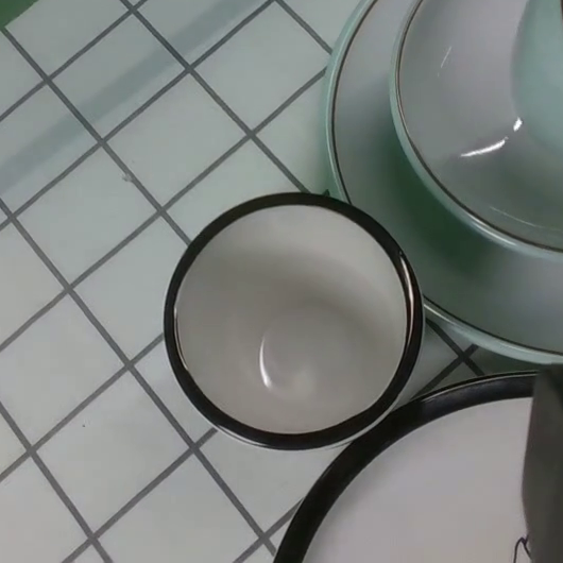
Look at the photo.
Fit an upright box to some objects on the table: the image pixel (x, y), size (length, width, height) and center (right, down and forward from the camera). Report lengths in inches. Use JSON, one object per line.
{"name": "white cup with black rim", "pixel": [292, 320], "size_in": [2.9, 2.9, 3.0], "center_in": [0.3, 0.7, 12.6]}

